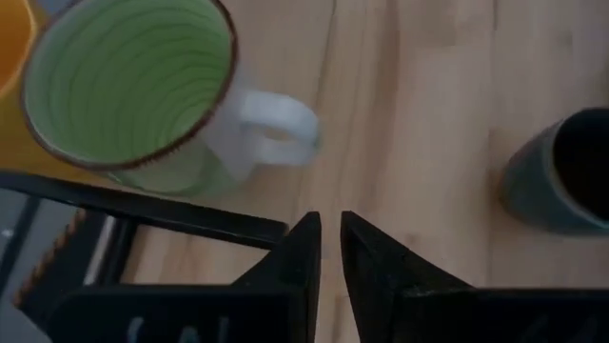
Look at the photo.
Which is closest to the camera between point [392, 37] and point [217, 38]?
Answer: point [217, 38]
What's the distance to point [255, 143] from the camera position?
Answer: 16.2 cm
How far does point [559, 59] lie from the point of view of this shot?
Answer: 37.2 cm
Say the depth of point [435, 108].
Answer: 36.8 cm
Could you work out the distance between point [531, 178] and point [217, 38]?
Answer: 26.4 cm
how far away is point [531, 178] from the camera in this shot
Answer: 25.4 cm
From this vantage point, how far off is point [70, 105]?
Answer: 12.7 cm
